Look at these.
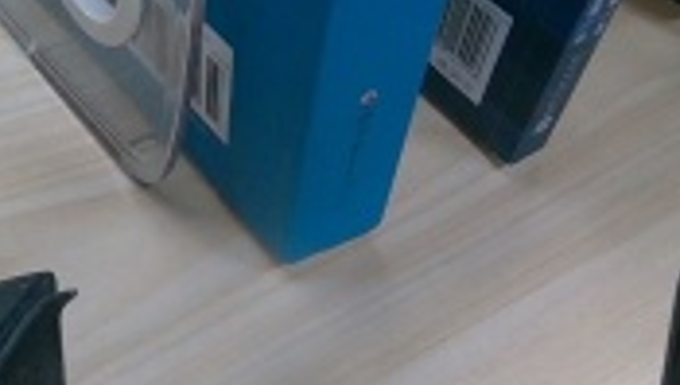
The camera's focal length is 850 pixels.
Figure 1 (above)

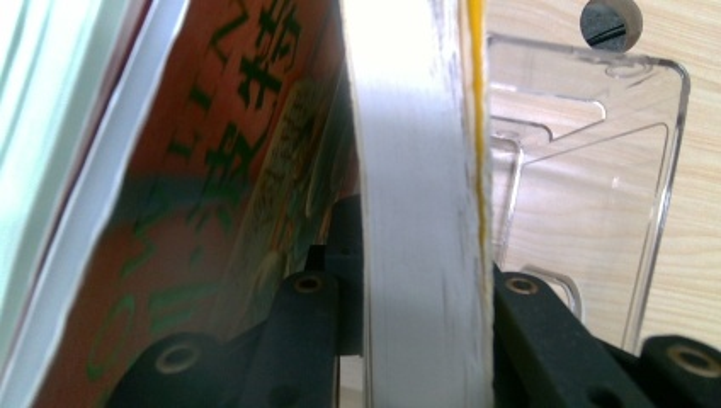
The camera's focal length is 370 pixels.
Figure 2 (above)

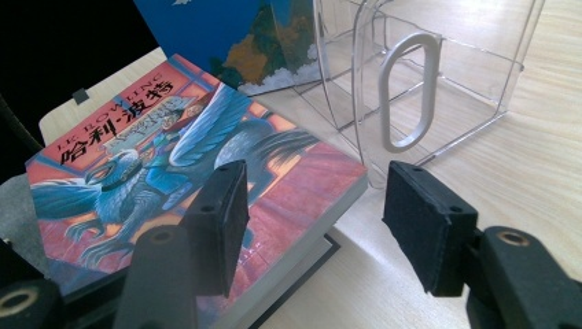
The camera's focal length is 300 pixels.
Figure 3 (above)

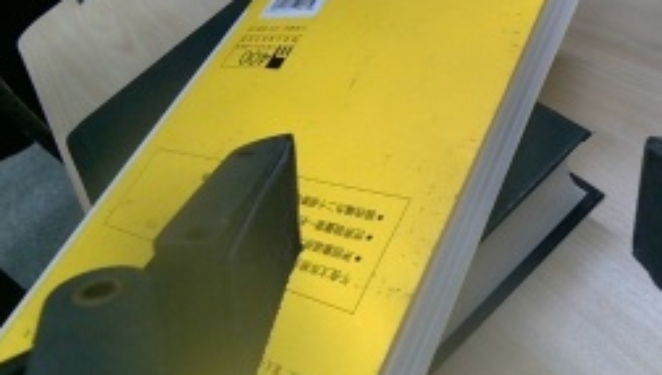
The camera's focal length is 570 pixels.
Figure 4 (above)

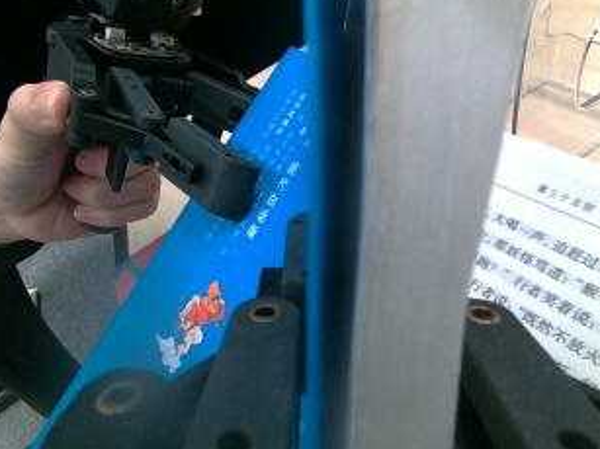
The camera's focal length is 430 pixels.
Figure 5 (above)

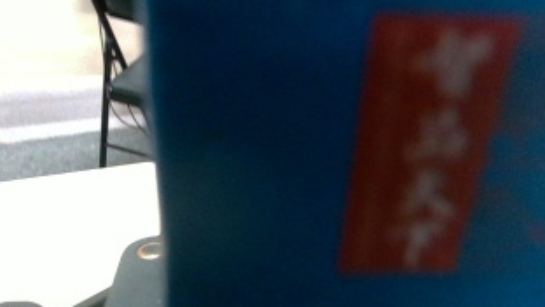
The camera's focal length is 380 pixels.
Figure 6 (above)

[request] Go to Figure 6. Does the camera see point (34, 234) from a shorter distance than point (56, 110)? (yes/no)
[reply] Yes
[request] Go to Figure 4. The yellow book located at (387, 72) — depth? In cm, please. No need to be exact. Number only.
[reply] 19
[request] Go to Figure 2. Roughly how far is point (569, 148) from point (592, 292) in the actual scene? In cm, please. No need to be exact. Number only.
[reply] 11
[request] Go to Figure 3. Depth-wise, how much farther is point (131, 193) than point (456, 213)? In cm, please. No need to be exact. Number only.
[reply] 13
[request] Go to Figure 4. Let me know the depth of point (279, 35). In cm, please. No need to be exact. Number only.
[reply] 23
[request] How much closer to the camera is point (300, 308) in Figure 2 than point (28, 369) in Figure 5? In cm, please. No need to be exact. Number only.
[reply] 36
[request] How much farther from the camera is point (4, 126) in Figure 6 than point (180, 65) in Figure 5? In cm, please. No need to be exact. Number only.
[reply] 117
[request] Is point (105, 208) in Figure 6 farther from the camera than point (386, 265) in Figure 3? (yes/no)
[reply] Yes
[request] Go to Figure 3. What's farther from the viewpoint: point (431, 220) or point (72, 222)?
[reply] point (72, 222)
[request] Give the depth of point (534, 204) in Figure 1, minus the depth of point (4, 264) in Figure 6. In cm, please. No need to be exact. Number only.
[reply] -7
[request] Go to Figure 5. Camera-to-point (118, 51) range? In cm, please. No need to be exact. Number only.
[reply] 18
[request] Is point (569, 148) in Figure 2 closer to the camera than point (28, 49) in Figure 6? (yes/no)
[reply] Yes
